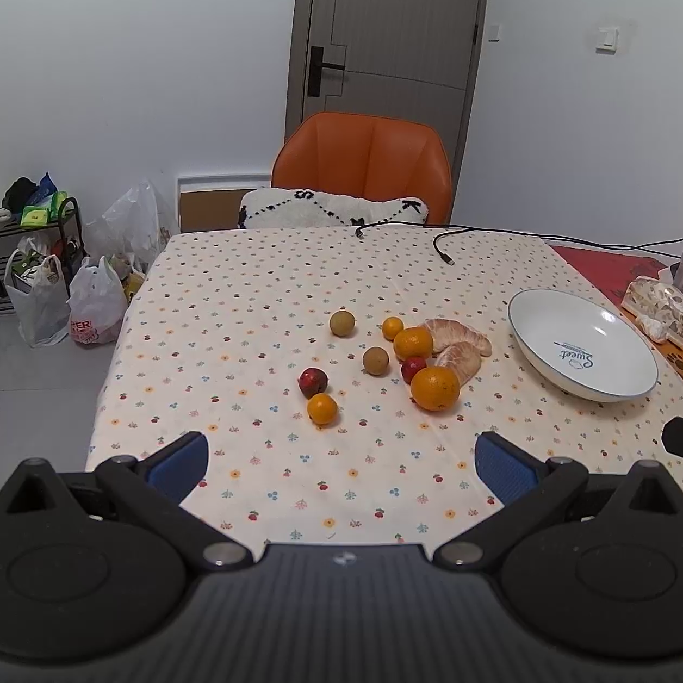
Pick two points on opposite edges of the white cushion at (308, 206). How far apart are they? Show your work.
Actual span ~ 47.5 cm
Endpoints: (239, 208), (426, 205)
Span in the image = sqrt((426 - 239)**2 + (208 - 205)**2) = 187 px
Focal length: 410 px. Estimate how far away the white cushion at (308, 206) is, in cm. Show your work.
Distance from the camera = focal length * actual span / span in the image = 410 * 47.5 / 187 = 104.1 cm
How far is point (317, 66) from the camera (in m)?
1.461
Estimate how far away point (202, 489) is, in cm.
26.9
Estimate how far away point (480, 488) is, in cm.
29.3
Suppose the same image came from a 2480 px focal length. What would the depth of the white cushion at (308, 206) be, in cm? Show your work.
Distance from the camera = focal length * actual span / span in the image = 2480 * 47.5 / 187 = 629.9 cm
